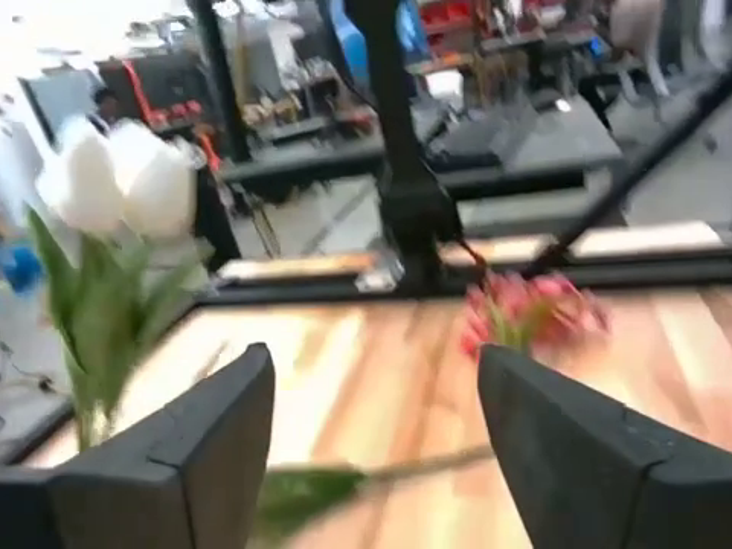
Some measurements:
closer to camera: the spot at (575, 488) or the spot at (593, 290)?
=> The spot at (575, 488)
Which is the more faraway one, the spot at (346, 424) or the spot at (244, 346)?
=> The spot at (244, 346)
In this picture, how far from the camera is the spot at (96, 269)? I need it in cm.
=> Around 21.2 centimeters
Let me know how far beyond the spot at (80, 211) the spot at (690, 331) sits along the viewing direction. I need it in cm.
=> Around 29.3 centimeters
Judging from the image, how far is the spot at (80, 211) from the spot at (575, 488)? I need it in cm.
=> Around 20.1 centimeters
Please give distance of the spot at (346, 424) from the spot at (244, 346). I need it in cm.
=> Around 22.8 centimeters
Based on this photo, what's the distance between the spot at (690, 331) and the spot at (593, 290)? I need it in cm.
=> Around 11.3 centimeters
